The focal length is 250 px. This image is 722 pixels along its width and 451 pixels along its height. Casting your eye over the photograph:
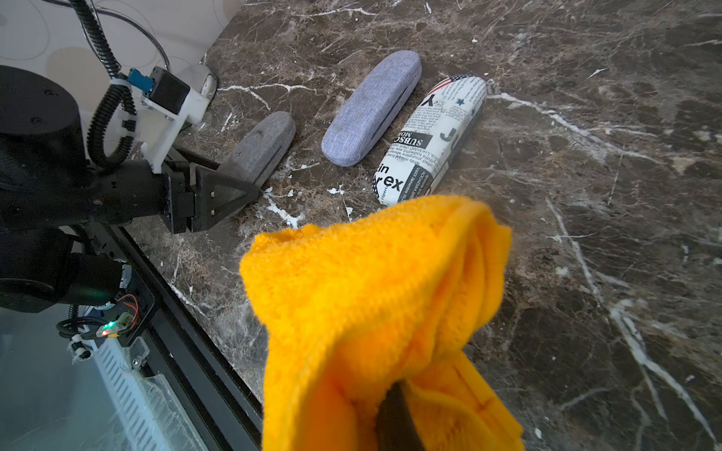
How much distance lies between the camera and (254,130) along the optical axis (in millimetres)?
355

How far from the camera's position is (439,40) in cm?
34.1

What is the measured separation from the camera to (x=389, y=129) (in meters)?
0.318

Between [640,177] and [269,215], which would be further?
[269,215]

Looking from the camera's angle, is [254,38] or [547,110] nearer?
[547,110]

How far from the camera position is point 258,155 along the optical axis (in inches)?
13.13

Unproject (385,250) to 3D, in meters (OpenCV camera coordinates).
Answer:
(0.008, 0.008, 0.077)

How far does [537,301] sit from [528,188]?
3.81 inches

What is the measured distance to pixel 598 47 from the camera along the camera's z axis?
0.859ft

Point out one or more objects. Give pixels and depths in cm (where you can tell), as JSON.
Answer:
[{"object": "folded orange cloth", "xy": [371, 293]}, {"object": "newspaper-print case", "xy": [430, 141], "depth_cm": 24.6}]

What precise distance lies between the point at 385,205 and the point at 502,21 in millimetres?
274

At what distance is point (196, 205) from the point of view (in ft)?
0.908

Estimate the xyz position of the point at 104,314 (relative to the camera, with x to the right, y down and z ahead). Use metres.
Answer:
(-0.376, 0.124, 0.372)

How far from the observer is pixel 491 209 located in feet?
0.795

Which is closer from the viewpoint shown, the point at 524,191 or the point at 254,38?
the point at 524,191

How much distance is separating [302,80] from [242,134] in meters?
0.128

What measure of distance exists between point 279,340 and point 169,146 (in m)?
0.272

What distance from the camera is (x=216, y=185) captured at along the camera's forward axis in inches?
11.14
